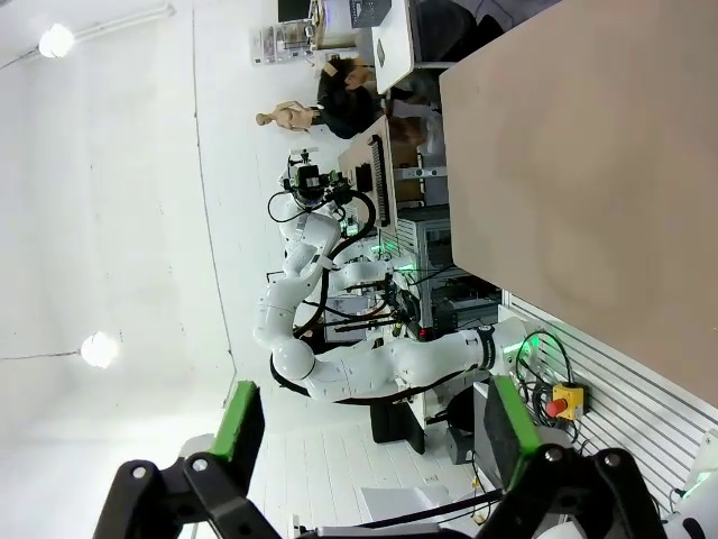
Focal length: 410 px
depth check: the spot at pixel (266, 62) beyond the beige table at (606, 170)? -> yes
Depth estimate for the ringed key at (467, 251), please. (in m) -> not found
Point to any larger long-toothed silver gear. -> can't see any larger long-toothed silver gear
